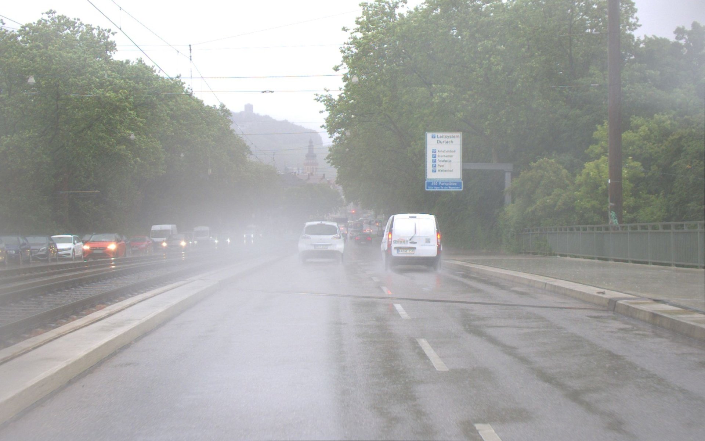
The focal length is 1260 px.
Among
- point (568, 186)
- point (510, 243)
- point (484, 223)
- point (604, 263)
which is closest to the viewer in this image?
point (604, 263)

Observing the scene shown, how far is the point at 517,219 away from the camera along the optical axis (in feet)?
210

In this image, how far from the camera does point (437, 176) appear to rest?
66023 mm

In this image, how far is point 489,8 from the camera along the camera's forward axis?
222 feet

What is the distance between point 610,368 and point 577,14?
5513 centimetres

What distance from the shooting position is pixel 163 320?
15857mm

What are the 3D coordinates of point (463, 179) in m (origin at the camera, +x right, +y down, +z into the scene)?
(5.98, -1.91, 66.31)

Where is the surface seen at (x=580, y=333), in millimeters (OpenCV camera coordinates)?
(2871, 1449, 15683)

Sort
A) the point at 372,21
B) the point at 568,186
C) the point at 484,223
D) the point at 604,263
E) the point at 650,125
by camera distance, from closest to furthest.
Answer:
1. the point at 604,263
2. the point at 568,186
3. the point at 650,125
4. the point at 372,21
5. the point at 484,223

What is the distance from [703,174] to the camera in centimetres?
4774

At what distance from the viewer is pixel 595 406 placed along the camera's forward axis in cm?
971

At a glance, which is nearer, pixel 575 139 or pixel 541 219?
pixel 541 219

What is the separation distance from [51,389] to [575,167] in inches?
1821

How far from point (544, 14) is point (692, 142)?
1526 centimetres

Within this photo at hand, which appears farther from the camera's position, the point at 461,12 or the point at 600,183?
the point at 461,12

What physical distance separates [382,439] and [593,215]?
150 ft

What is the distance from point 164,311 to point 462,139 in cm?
5106

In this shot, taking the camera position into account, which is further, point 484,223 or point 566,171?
point 484,223

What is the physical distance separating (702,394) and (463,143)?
5631 cm

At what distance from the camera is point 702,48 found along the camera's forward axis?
219ft

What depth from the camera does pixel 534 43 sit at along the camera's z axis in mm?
65415

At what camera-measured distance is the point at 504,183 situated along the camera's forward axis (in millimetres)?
69050

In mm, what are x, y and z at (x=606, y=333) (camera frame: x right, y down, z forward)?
(3213, 1463, 15769)
